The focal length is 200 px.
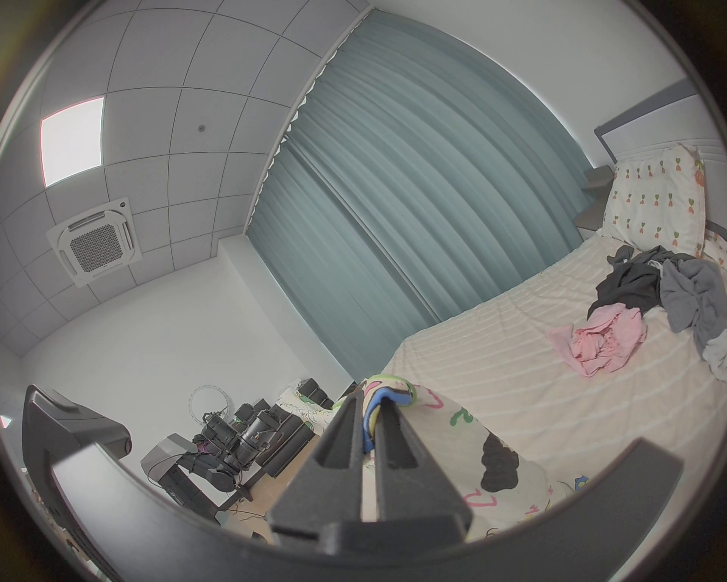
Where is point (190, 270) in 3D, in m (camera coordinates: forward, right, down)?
(2.333, -2.572, -0.303)

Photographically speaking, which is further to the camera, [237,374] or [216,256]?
[216,256]

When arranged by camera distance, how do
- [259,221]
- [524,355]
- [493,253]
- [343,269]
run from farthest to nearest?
[259,221] > [343,269] > [493,253] > [524,355]

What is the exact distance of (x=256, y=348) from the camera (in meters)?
2.401

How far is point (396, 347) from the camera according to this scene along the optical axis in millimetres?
2040

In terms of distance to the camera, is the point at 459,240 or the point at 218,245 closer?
the point at 459,240

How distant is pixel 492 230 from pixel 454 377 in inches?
41.00

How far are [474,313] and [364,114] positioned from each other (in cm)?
178.1

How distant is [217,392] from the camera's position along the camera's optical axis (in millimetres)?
1871

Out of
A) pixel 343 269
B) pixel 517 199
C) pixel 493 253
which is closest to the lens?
pixel 517 199

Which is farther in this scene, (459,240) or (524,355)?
(459,240)

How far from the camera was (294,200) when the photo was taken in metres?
2.036

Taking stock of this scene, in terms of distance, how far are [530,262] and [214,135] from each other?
2851 mm

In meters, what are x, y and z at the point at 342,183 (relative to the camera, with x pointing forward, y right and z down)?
(1.655, -0.189, -0.982)

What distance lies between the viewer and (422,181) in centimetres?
131.8

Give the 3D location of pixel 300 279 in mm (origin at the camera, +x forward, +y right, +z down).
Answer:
(2475, -813, -145)

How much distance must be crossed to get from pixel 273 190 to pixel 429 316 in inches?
90.23

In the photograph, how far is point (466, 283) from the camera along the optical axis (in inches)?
56.46

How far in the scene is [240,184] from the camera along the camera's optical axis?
198.8 cm

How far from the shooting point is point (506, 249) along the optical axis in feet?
3.903

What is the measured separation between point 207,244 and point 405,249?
9.099 ft

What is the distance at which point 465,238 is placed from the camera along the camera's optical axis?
131.8 cm

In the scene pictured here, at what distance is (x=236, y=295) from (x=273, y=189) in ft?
5.220
